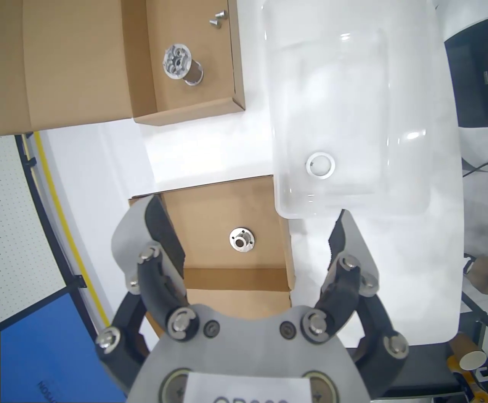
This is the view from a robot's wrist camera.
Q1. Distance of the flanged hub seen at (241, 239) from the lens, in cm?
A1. 38.5 cm

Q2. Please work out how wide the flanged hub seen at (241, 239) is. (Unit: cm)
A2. 5.6 cm

